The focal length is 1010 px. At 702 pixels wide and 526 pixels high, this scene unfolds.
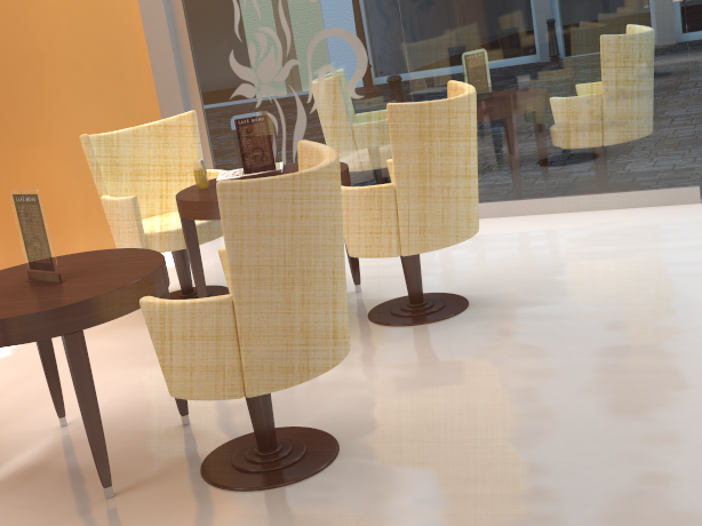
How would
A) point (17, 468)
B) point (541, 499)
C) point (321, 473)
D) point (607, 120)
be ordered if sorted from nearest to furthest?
point (541, 499) → point (321, 473) → point (17, 468) → point (607, 120)

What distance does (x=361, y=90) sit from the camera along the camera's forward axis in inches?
259

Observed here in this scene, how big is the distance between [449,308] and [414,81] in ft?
7.10

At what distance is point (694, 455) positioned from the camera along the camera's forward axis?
119 inches

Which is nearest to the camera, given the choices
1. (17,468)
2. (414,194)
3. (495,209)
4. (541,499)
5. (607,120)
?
(541,499)

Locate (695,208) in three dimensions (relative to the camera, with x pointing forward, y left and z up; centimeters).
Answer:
(590, -195, 31)

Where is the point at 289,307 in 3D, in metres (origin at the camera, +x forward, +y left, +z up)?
(2.99, 0.18, -0.13)

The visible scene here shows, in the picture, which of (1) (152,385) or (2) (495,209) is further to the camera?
(2) (495,209)

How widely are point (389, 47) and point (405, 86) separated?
10.4 inches

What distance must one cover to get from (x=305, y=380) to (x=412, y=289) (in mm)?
1755

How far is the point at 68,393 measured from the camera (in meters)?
4.41

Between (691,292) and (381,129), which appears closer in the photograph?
(691,292)

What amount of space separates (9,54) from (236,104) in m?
1.71

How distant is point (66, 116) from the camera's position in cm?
616

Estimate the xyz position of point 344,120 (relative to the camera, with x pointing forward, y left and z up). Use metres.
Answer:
(6.69, 0.04, 0.94)

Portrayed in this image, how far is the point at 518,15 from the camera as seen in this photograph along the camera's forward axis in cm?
608

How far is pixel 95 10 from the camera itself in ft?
21.2

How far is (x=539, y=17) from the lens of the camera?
19.8 ft

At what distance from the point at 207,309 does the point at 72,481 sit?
996 mm

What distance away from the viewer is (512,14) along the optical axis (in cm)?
610

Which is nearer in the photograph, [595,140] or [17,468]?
[17,468]

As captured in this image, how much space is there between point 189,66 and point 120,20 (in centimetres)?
57

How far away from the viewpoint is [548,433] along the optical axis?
3310mm
